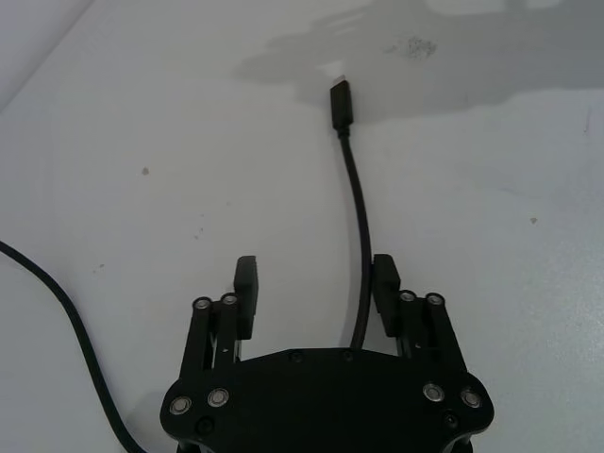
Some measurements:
Is point (42, 374) or point (551, 361) the nearer one? -> Point (551, 361).
how about point (589, 383), is it farther than 8.3 in from the camera
Return a boolean. -> False
How far from the camera would you say point (154, 62) is? -> 10.9 in.
Depth comparison between point (216, 136) and point (47, 59): which is farther? -> Point (47, 59).
So how far away from us is point (567, 83) in this picture? -> 8.1 in.
